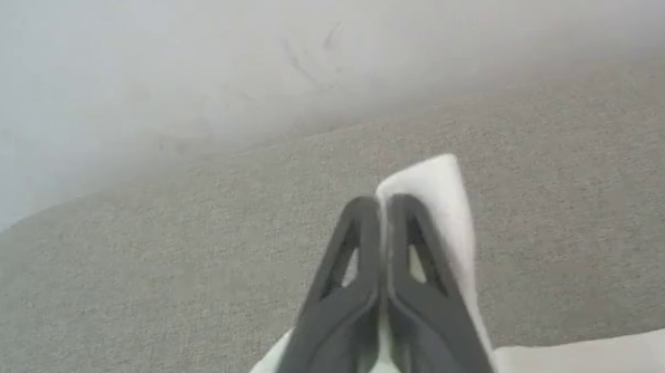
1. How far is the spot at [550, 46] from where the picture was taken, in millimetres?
Estimated at 474 millimetres.
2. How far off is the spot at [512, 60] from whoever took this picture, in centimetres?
It's about 49 centimetres away.
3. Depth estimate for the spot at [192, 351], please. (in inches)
I'd estimate 13 inches.
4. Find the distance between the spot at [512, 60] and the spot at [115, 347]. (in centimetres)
They're about 39 centimetres apart.
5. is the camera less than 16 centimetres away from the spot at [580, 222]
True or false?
False.
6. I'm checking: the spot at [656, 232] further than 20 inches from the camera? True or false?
False.
